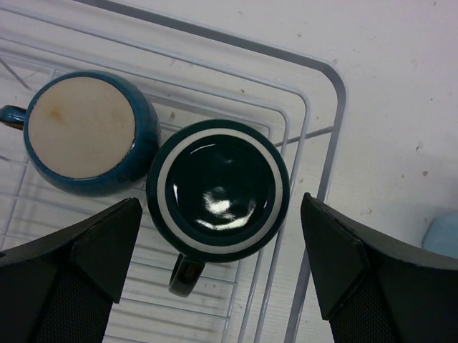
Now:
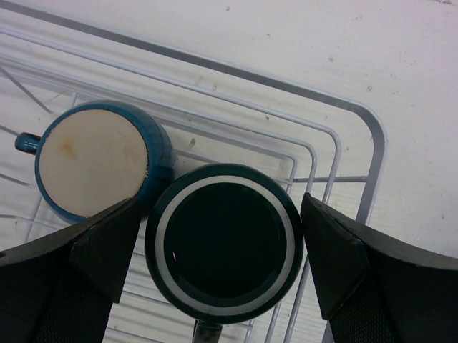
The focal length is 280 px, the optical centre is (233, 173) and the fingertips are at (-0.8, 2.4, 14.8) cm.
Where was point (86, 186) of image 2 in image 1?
[77, 149]
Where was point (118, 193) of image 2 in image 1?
[109, 155]
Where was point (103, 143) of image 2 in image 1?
[91, 108]
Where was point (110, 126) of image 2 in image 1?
[97, 92]
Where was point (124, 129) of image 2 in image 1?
[111, 95]
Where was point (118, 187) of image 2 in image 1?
[108, 149]
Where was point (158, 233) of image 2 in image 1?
[159, 183]
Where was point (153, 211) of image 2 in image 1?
[152, 165]
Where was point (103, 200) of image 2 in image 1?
[94, 162]
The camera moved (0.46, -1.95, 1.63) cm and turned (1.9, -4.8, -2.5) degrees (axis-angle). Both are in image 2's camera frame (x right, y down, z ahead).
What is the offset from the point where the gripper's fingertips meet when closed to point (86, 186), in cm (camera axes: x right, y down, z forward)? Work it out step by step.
In image 1: (77, 149)
Lens distortion: small
Corrected for the turn = (77, 149) rotated by (-1.9, 4.8, 2.5) degrees = (108, 153)
Shift in y = 153 - 186 = -33 px
Pixels from centre = 153 - 173 = -20 px
Depth = (focal length * move down - pixels from centre * move ahead) / shift = (280 * (-1.95) - (-20) * 1.63) / (-33) = (-546 - (-32.6)) / (-33) = -513.4 / (-33) = 15.6 cm
Right of the camera = (x - centre x) * depth / focal length = (86 - 233) * 15.6 / 280 = -8.2 cm
Down from the camera = (y - centre y) * depth / focal length = (186 - 173) * 15.6 / 280 = 0.7 cm
From the fingertips = (right, down, depth) - fingertips = (-8.2, 0.7, 15.6) - (-0.8, 2.4, 14.8) = (-7.4, -1.7, 0.8) cm
Between the fingers? no
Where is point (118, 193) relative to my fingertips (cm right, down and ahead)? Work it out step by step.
In image 1: (109, 155)
Lens distortion: small
Corrected for the turn = (109, 155) rotated by (-1.9, 4.8, 2.5) degrees = (137, 160)
Shift in y = 160 - 193 = -33 px
Pixels from centre = 160 - 173 = -13 px
Depth = (focal length * move down - pixels from centre * move ahead) / shift = (280 * (-1.95) - (-13) * 1.63) / (-33) = (-546 - (-21.19)) / (-33) = -524.81 / (-33) = 15.9 cm
Right of the camera = (x - centre x) * depth / focal length = (118 - 233) * 15.9 / 280 = -6.5 cm
Down from the camera = (y - centre y) * depth / focal length = (193 - 173) * 15.9 / 280 = 1.1 cm
From the fingertips = (right, down, depth) - fingertips = (-6.5, 1.1, 15.9) - (-0.8, 2.4, 14.8) = (-5.7, -1.3, 1.1) cm
Between the fingers? no
